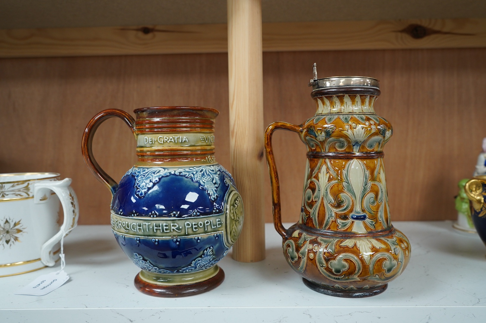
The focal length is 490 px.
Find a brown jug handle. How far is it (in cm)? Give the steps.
Position in the image: (275, 174)
Opposite edges: (276, 122), (283, 238)
Size in the image = sqrt((283 - 276)**2 + (238 - 122)**2) = 116 px
True size ~ 12.9 cm
Depth = focal length * true size / size in the image = 490 * 12.9 / 116 = 54.5 cm
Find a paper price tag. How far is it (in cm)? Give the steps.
Position in the image: (45, 284)
Opposite edges: (14, 293), (67, 275)
Size in the image = sqrt((67 - 14)**2 + (293 - 275)**2) = 56 px
True size ~ 6.1 cm
Depth = focal length * true size / size in the image = 490 * 6.1 / 56 = 53.4 cm
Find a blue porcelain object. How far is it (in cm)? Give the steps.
Position in the image: (173, 200)
Opposite edges: (157, 108), (187, 295)
Size in the image = sqrt((187 - 157)**2 + (295 - 108)**2) = 189 px
True size ~ 19.3 cm
Depth = focal length * true size / size in the image = 490 * 19.3 / 189 = 50.0 cm
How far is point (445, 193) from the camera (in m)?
0.773
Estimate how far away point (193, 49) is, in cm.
73.8
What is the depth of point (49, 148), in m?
0.774
